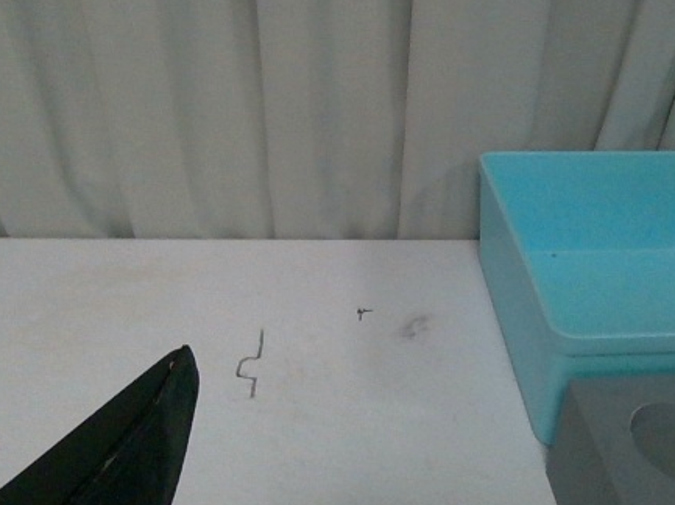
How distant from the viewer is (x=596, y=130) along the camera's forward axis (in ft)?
1.720

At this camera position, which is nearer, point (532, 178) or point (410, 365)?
point (410, 365)

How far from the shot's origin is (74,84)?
20.40 inches

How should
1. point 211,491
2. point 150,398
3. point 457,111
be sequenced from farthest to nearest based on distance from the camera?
point 457,111 > point 211,491 > point 150,398

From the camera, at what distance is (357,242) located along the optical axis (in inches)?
23.60

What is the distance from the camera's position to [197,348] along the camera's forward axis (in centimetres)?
48.6

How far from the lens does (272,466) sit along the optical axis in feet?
1.297

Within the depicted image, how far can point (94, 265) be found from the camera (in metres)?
0.581

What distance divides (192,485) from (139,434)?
1.086 ft

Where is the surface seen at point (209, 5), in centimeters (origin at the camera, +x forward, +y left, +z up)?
(46.6, 9.6, 18.6)

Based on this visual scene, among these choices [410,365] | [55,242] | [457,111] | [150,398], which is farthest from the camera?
[55,242]

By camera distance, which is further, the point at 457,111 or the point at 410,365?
the point at 457,111

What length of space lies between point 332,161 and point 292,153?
37mm

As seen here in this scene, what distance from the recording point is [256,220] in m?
0.598

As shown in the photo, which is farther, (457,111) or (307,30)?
(457,111)

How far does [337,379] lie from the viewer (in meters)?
0.454

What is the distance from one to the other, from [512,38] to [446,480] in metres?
0.324

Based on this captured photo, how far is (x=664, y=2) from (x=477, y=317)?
0.283 meters

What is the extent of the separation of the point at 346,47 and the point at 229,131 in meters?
0.126

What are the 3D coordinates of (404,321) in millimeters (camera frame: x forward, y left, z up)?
(503, -54, -56)

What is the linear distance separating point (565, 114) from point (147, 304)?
38.9 cm

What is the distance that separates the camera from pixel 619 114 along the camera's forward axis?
1.651ft

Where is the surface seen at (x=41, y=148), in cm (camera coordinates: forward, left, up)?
(54.5, 25.3, 8.9)
